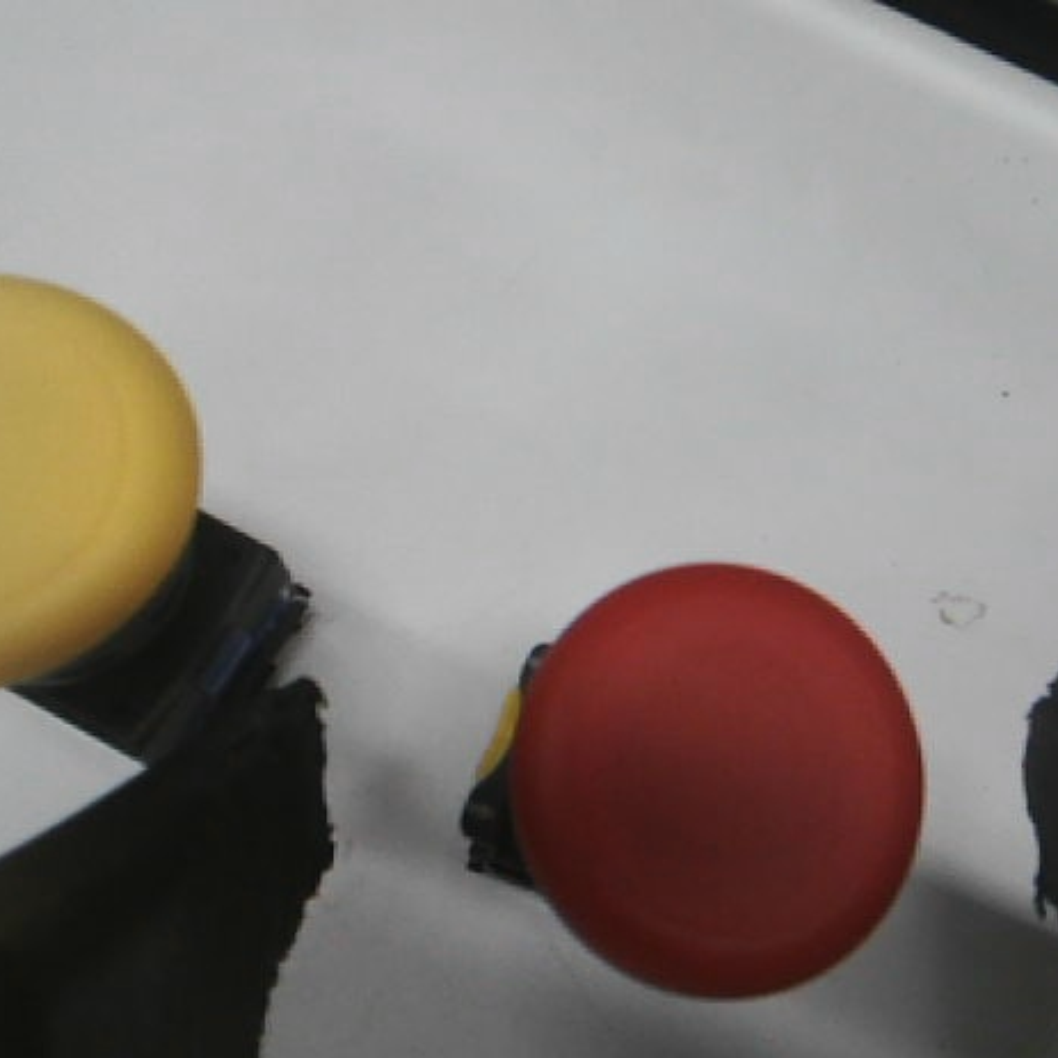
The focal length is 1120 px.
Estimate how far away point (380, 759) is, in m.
0.17
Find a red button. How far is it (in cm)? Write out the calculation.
Position in the image: (718, 766)
Edge pixels: (717, 565), (717, 995)
Apparent size = 995 - 565 = 430 px
Physical size ≈ 3.8 cm
Distance from the camera = focal length * physical size / apparent size = 1120 * 3.8 / 430 = 9.9 cm
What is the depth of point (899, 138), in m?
0.22
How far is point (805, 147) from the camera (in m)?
0.22
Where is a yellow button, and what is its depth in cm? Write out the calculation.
Position in the image: (74, 433)
Edge pixels: (74, 293), (74, 659)
Apparent size = 659 - 293 = 366 px
Physical size ≈ 3.4 cm
Distance from the camera = focal length * physical size / apparent size = 1120 * 3.4 / 366 = 10.4 cm
